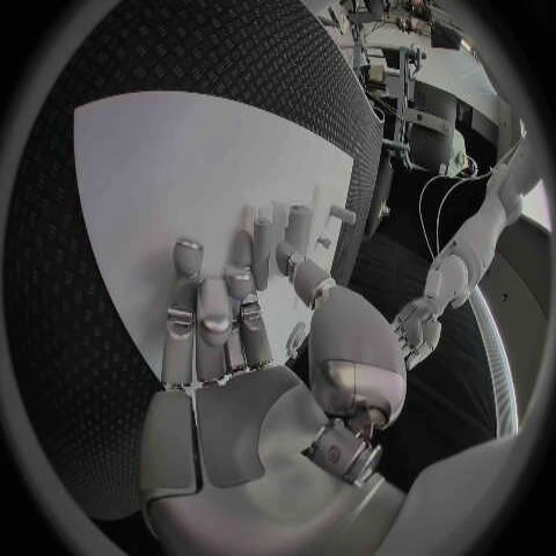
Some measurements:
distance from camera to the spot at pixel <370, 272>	58.3 inches.
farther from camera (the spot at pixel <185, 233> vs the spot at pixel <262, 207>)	The spot at pixel <262, 207>.
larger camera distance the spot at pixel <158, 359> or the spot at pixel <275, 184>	The spot at pixel <275, 184>.
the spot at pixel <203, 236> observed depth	4.2 inches.
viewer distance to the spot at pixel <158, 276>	3.5 inches.
